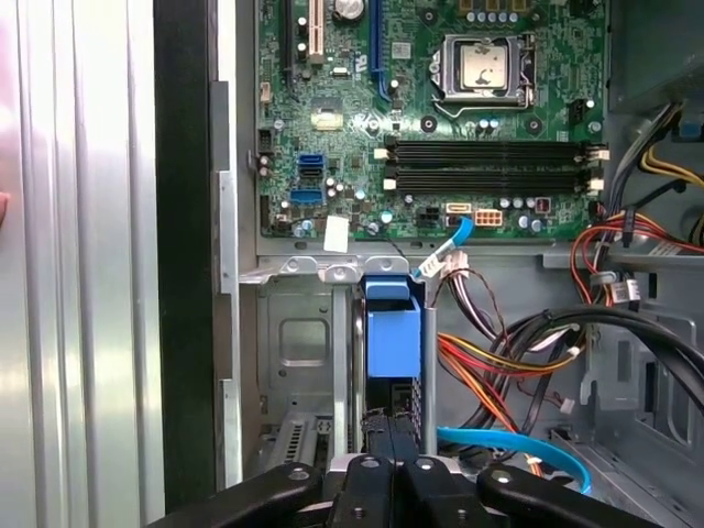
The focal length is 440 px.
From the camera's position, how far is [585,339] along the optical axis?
0.902ft

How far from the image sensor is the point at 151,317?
32.7 cm

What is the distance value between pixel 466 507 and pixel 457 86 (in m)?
0.28

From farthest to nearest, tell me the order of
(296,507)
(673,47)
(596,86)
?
(596,86) > (673,47) > (296,507)

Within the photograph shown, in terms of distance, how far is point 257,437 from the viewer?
29.9 cm

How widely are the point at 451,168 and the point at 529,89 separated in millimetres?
78

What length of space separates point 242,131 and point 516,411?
11.00 inches

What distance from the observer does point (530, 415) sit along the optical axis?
30.8 cm

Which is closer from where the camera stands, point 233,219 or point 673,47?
point 233,219

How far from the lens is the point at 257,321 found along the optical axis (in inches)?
12.81

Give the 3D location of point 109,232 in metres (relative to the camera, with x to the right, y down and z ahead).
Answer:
(-0.182, -0.028, 0.324)

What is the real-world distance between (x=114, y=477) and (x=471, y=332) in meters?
0.29

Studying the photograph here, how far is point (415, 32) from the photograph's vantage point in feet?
0.99

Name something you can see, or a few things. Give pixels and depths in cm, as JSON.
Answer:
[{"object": "motherboard", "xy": [440, 121], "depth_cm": 30.6}, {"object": "disk", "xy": [393, 330], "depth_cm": 17.1}]

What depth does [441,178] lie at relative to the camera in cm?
30.3

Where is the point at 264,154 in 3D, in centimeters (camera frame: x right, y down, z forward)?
(-6.0, -7.9, 29.8)

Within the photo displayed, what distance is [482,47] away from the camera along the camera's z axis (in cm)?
30.0

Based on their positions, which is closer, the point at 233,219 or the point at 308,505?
the point at 308,505
